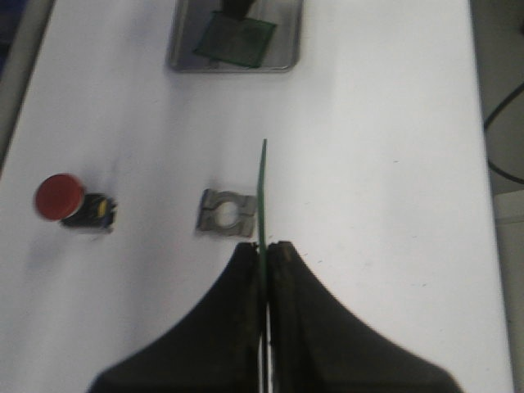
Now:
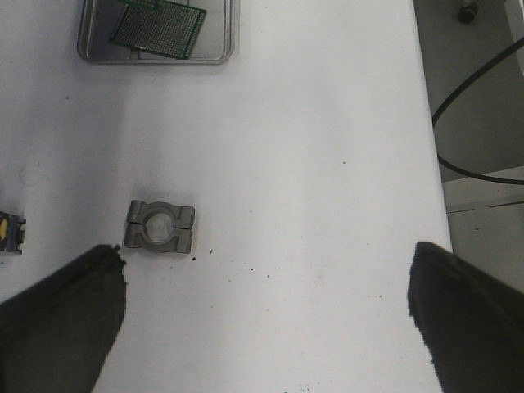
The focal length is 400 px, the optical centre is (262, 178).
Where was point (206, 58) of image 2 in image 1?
[275, 67]
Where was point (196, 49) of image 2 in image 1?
[266, 59]
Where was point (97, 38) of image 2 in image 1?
[182, 50]
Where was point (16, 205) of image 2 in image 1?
[110, 190]
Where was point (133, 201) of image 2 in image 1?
[206, 190]
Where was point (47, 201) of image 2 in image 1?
[136, 186]
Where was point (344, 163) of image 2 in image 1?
[395, 165]
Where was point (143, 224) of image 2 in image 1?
[214, 210]
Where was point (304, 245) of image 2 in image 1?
[355, 237]
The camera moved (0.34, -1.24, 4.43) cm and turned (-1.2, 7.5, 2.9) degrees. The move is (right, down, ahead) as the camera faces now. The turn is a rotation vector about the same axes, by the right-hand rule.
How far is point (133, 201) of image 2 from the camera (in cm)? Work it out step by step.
Match in image 1: (206, 190)
Lens distortion: small
Corrected for the turn = (206, 190) rotated by (1.2, -7.5, -2.9) degrees = (152, 186)
Disparity in x = 152 - 133 = 19 px
Pixels from centre = 152 - 262 = -110 px
Depth = (focal length · move right - pixels from centre · move ahead) / disparity = (400 · 0.34 - (-110) · 4.43) / 19 = (136 - (-487.3)) / 19 = 623.3 / 19 = 32.8 cm
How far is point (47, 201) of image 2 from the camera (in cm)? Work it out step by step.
Match in image 1: (136, 186)
Lens distortion: small
Corrected for the turn = (136, 186) rotated by (1.2, -7.5, -2.9) degrees = (76, 186)
Disparity in x = 76 - 47 = 29 px
Pixels from centre = 76 - 262 = -186 px
Depth = (focal length · move right - pixels from centre · move ahead) / disparity = (400 · 0.34 - (-186) · 4.43) / 29 = (136 - (-823.98)) / 29 = 959.98 / 29 = 33.1 cm
